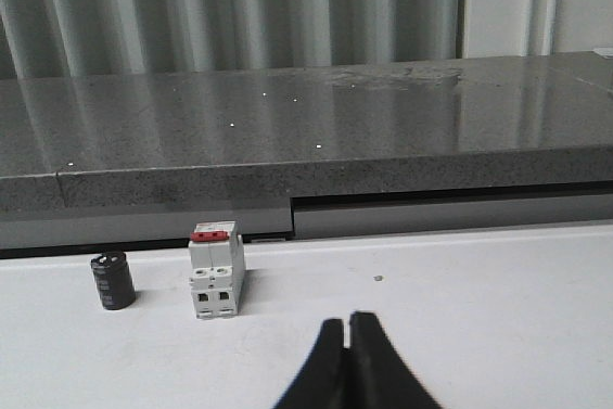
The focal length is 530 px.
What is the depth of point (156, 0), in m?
1.009
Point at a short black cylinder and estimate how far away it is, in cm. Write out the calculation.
Pixel: (110, 267)
Edges: (106, 253), (120, 308)
Size in pixels = √((120 − 106)² + (308 − 253)²) = 57 px
Physical size ≈ 5.1 cm
Distance = focal length × physical size / size in pixels = 530 × 5.1 / 57 = 47.4 cm
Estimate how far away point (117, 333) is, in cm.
45.6
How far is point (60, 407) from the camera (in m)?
0.381
